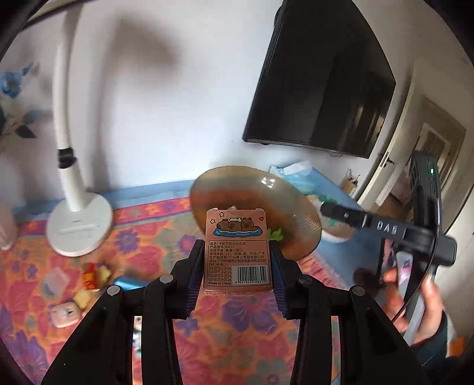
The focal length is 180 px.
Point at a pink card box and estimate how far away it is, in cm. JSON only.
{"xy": [237, 252], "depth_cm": 10.4}
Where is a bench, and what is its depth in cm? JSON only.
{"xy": [237, 320], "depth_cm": 22.2}
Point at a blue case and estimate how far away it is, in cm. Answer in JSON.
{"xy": [127, 282], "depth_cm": 20.3}
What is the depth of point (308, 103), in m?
0.38
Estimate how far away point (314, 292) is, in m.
0.06
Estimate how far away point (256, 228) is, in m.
0.11
